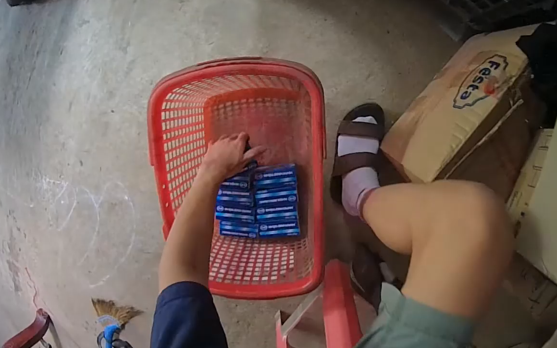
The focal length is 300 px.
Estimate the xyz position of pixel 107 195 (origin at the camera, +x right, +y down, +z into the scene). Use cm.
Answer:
(-54.4, 5.3, 81.9)

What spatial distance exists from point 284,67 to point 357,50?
0.293 meters

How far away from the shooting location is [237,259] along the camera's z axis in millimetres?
677

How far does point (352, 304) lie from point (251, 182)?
0.371 m

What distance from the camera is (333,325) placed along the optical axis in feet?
1.811

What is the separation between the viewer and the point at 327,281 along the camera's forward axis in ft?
2.253

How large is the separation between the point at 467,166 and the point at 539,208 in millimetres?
143

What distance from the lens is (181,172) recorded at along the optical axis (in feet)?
1.994

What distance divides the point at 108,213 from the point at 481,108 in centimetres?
99.1

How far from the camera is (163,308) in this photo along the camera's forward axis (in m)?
0.258

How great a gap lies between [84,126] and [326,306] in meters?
0.856

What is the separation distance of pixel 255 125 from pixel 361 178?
11.19 inches

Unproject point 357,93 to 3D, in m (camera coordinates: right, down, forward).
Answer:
(0.187, -0.197, 0.679)

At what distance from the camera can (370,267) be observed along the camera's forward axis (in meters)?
0.711

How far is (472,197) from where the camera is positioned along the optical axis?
23.6 cm

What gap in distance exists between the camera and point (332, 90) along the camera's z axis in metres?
0.690

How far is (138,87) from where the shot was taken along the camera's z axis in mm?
702

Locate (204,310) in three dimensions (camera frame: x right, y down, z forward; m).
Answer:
(-0.077, 0.134, 0.266)
